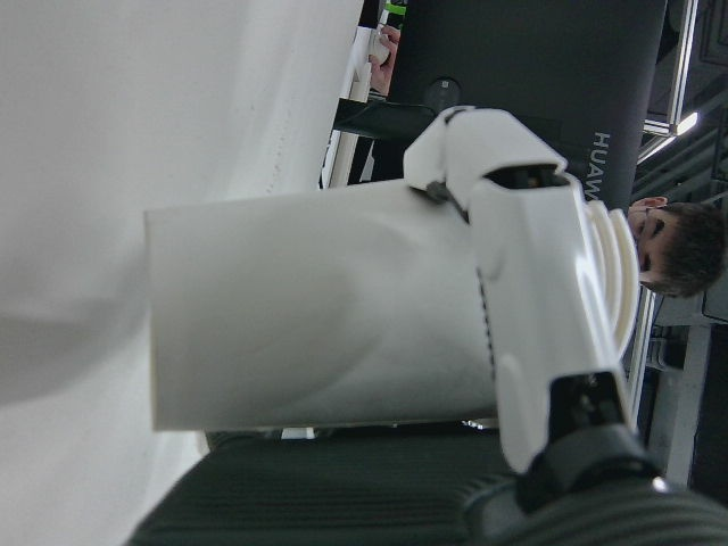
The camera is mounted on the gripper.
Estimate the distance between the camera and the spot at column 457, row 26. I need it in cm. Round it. 65
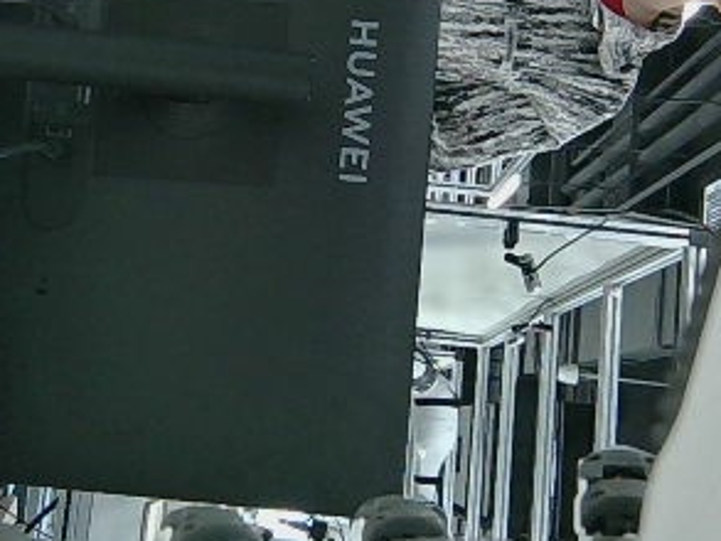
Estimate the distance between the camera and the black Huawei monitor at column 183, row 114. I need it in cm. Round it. 73
